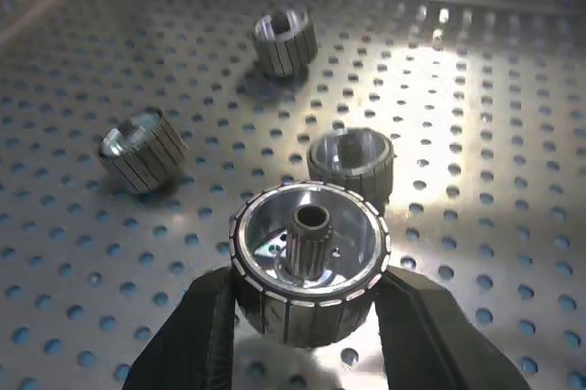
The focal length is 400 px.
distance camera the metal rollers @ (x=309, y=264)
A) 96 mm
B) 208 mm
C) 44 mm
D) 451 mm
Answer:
A
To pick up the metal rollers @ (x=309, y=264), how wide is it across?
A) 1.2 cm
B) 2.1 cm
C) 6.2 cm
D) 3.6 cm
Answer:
D
